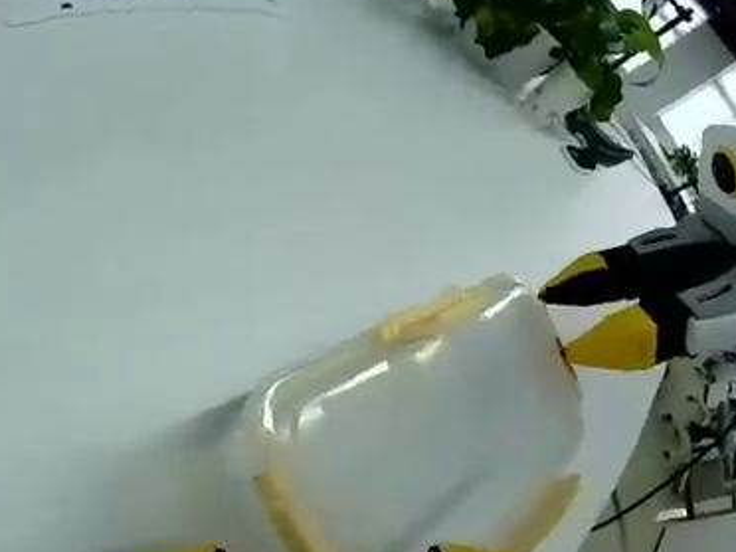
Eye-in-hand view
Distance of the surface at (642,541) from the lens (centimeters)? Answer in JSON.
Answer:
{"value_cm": 182.6}
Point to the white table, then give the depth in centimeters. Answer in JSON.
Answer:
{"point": [20, 232], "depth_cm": 15.4}
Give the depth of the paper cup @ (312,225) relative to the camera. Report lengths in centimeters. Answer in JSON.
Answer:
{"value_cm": null}
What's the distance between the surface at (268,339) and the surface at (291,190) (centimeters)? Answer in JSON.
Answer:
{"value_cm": 10.1}
